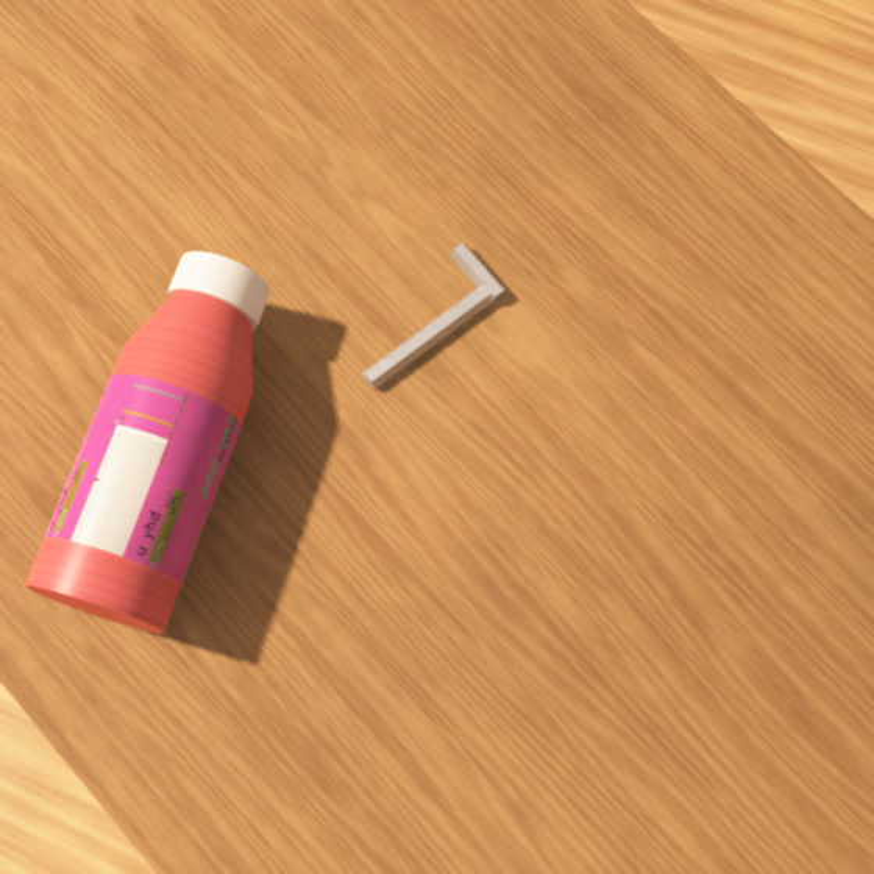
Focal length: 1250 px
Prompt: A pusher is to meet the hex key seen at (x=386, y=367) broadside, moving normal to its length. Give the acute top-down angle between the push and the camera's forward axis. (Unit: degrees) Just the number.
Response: 39

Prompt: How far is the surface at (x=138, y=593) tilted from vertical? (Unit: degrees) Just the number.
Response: 46

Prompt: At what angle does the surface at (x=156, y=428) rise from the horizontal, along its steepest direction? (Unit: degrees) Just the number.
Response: 10

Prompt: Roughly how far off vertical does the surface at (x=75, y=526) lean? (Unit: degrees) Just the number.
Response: 66

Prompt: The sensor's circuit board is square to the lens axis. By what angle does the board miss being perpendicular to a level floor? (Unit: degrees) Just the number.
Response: 73

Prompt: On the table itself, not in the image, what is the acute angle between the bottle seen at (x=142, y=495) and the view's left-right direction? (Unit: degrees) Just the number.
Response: 73

